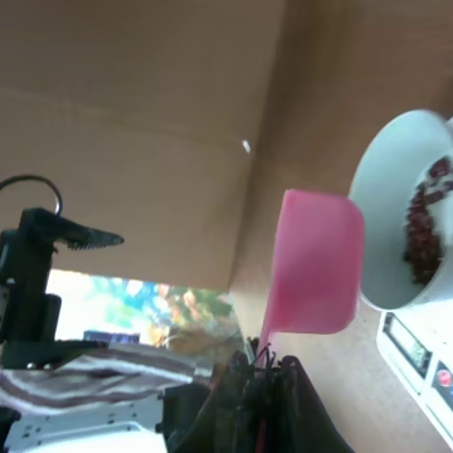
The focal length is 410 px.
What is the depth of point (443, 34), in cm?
36.5
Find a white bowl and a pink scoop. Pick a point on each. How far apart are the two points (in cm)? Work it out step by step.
White bowl: at (417, 139), depth ≈ 26.9 cm
Pink scoop: at (318, 249), depth ≈ 11.5 cm
Difference in the image plane ≈ 10.4 cm
Depth difference = 26.9 − 11.5 = 15.4 cm
Distance = √(difference in the image plane² + depth difference²) = √(10.4² + 15.4²) = 18.6 cm
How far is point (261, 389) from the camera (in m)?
0.074
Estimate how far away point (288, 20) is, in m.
0.910
